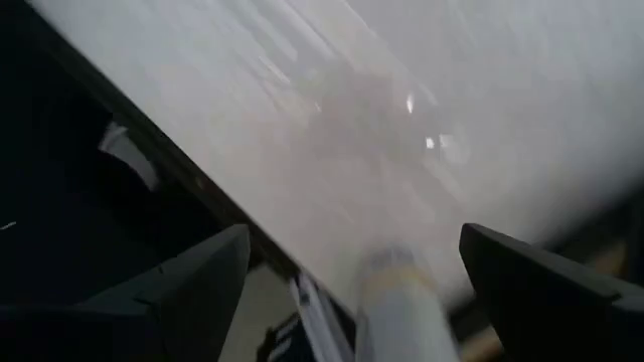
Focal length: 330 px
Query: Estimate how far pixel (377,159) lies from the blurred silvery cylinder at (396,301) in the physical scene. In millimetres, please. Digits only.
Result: 100
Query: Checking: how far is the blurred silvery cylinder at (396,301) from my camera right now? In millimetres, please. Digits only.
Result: 206
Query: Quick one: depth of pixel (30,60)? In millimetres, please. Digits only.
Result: 256
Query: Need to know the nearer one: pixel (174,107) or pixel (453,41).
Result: pixel (453,41)
